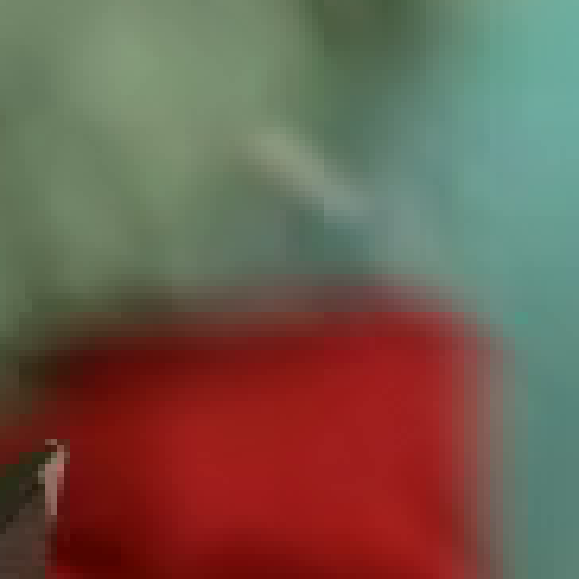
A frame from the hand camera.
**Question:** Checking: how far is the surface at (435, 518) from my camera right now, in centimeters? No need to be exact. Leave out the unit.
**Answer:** 30

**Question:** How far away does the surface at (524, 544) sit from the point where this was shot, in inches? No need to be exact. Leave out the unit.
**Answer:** 13

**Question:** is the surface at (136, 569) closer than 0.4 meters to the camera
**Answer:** yes

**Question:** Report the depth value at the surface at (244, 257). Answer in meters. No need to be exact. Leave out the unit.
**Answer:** 0.31

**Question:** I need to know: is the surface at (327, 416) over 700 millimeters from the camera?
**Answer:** no

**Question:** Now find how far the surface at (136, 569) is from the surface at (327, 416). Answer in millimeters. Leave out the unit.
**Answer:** 46

